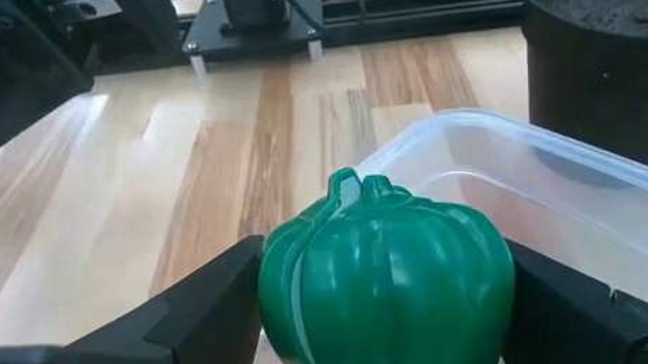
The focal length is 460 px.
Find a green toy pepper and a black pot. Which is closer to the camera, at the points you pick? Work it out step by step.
Green toy pepper: pixel (387, 275), depth ≈ 7.5 cm
Black pot: pixel (631, 94), depth ≈ 20.4 cm
Compare the depths: 7.5 < 20.4
Closer to the camera: green toy pepper
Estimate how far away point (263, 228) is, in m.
0.26
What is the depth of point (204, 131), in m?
0.34
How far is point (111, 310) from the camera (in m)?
0.23
